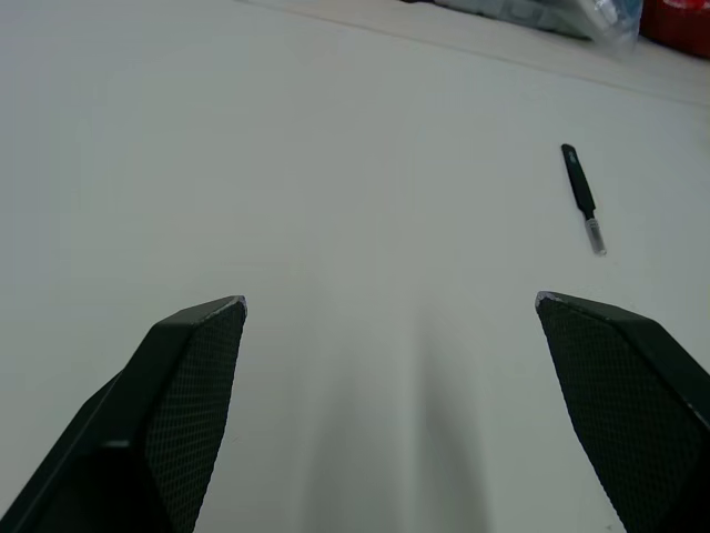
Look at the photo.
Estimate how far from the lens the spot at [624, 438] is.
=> 6.9 cm
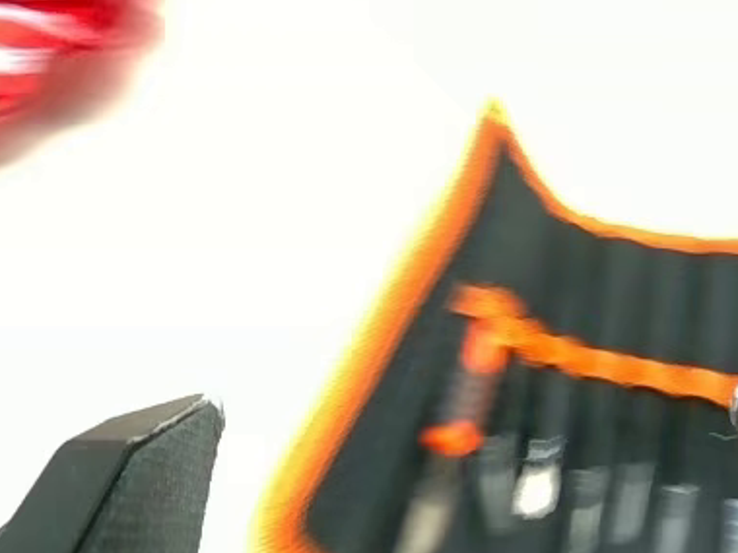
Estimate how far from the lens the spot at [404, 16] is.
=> 39.2 cm
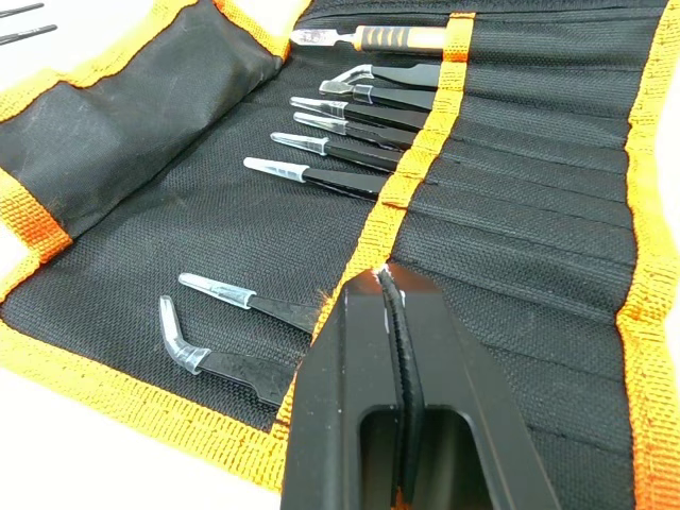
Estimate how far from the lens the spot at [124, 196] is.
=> 13.7 cm
